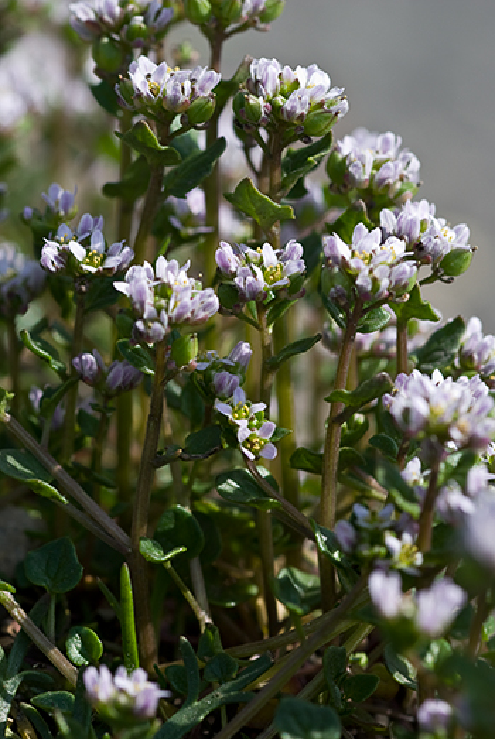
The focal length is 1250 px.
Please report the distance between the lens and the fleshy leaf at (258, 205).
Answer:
About 0.185 meters.
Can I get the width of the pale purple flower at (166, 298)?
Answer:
Maybe 0.015 meters.
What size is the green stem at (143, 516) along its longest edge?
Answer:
It's about 0.048 meters long.
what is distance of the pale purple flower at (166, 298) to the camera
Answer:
Estimated at 0.173 meters.
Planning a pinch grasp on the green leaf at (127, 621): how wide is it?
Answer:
That'd be about 0.002 meters.
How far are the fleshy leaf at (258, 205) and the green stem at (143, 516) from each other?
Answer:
Looks like 0.049 meters.
